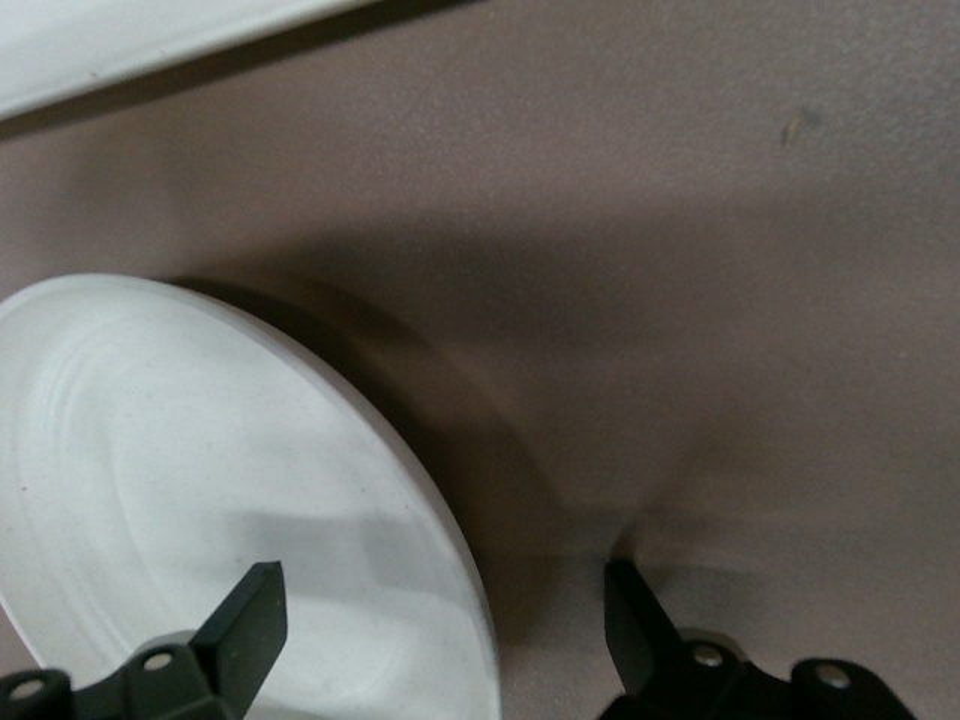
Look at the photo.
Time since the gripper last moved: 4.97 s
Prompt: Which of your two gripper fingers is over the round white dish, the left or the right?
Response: Your left gripper finger is over the round white dish.

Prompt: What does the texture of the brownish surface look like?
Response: The brownish surface has a fine, grainy, speckled texture.

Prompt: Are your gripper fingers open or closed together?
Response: Your gripper fingers are open, with a wide gap between them.

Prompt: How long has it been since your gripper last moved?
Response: It has been 4.97 s since my gripper last moved.

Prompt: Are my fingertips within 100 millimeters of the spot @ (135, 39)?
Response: No.

